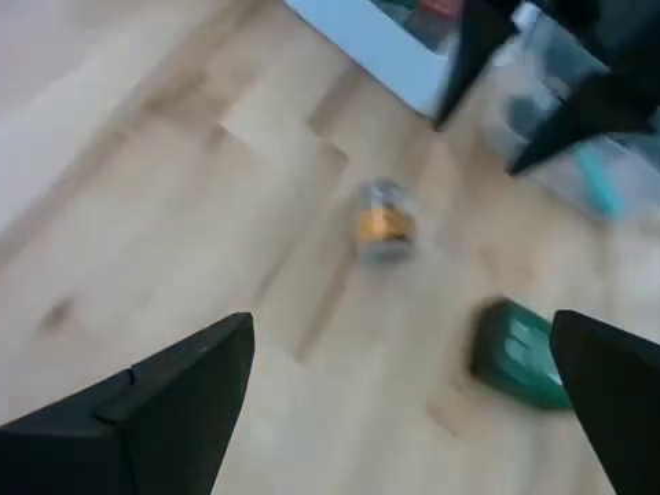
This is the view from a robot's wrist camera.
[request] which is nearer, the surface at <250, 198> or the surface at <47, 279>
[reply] The surface at <47, 279> is closest.
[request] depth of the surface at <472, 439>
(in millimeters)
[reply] Maybe 295 mm.
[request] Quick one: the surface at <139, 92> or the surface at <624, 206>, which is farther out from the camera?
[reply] That's the surface at <624, 206>.
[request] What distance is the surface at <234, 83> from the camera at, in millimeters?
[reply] Roughly 329 mm from the viewpoint.
